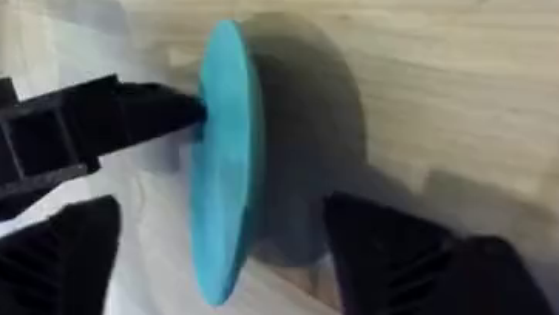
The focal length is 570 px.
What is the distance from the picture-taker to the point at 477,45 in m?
0.172

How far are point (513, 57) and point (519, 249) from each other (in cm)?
5.6

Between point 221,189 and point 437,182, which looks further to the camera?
point 221,189

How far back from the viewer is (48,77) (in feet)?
1.381

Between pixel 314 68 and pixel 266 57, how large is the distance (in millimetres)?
28

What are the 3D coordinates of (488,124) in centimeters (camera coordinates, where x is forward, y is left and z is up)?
(17.4, -6.1, 1.0)

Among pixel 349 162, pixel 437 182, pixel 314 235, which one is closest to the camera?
pixel 437 182

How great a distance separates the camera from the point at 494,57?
0.169 meters

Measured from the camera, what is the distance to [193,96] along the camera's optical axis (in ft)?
0.862

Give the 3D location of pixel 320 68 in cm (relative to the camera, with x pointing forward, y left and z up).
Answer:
(21.8, -1.5, 3.4)

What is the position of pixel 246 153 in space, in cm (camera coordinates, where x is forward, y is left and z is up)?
(18.3, 1.1, 0.1)

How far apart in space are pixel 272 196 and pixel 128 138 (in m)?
0.068

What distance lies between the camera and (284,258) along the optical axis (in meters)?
0.253

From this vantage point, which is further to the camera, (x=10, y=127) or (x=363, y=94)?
(x=10, y=127)

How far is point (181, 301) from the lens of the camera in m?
0.331

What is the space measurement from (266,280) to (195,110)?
86 millimetres

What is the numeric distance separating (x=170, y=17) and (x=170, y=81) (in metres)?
0.033

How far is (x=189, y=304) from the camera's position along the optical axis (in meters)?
0.325

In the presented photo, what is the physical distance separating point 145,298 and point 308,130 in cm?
20.1

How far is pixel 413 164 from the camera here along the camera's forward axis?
0.195 meters

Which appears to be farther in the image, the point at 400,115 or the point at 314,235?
the point at 314,235

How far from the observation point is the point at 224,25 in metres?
0.214

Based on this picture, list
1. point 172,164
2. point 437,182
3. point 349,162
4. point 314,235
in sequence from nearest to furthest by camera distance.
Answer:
point 437,182 < point 349,162 < point 314,235 < point 172,164
